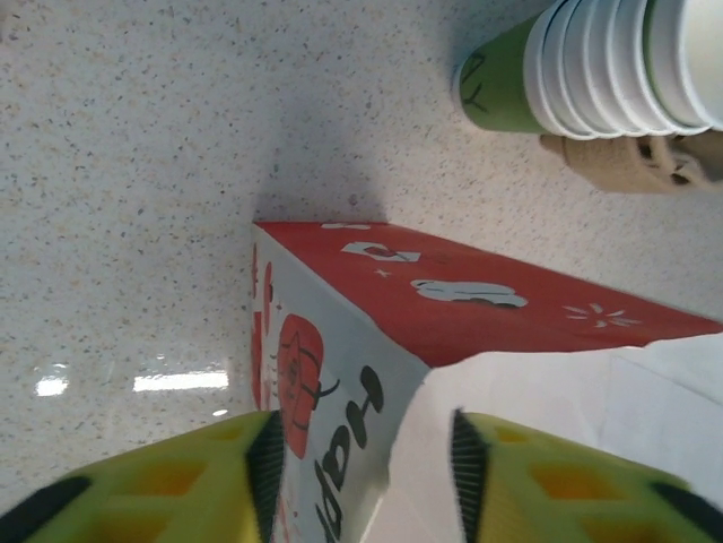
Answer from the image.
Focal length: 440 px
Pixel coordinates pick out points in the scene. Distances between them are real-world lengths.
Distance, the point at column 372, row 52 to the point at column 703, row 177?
~24.8 cm
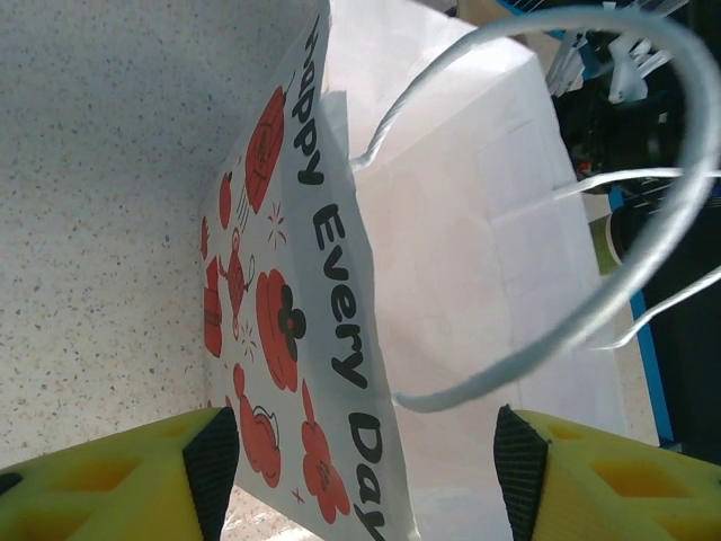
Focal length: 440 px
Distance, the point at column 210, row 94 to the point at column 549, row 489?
~42.3 cm
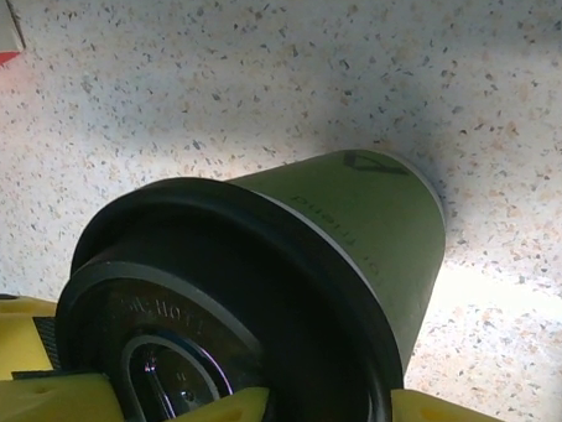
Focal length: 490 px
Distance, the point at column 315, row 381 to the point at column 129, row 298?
~4.3 cm
